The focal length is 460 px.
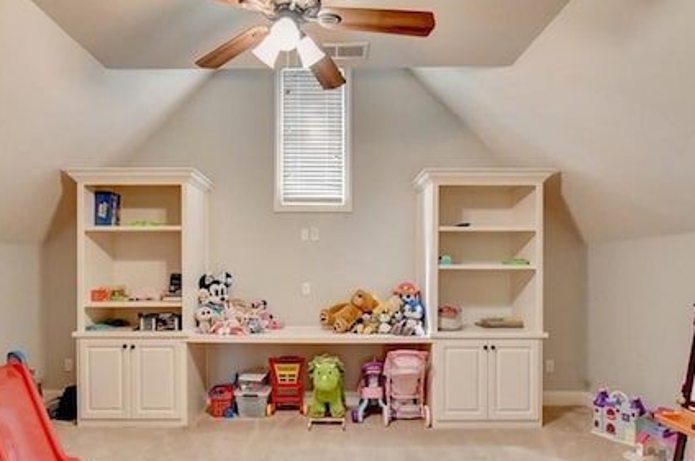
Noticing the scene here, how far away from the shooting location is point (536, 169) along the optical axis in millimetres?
3765

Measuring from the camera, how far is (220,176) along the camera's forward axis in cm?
437

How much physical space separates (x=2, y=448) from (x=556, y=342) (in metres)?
4.32

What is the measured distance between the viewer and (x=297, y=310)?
4.30 m

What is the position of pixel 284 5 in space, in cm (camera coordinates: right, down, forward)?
(-29, -100, 211)

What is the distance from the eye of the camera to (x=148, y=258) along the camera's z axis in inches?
165

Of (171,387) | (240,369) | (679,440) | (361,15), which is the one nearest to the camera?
(361,15)

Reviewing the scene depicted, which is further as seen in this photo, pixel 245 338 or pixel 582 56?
pixel 245 338

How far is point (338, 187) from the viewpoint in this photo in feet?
14.5

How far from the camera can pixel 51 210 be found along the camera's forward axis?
3.92 meters

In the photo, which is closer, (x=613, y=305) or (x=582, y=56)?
(x=582, y=56)

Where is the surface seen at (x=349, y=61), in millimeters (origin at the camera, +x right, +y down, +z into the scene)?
(11, -1173, 3312)

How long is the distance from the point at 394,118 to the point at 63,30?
8.97ft

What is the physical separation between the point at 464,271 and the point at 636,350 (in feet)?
4.80

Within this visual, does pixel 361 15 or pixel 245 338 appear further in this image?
pixel 245 338

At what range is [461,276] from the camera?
4.30 m

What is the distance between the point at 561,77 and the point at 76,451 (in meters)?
4.04

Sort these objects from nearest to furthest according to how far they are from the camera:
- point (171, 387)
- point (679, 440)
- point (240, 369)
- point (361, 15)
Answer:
point (361, 15), point (679, 440), point (171, 387), point (240, 369)

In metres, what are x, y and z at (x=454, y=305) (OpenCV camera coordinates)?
(0.98, 0.70, 4.28)

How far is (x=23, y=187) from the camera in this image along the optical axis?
344 cm

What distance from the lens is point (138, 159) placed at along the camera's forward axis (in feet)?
14.2

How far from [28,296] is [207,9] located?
317cm

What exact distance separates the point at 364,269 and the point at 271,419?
5.09 ft
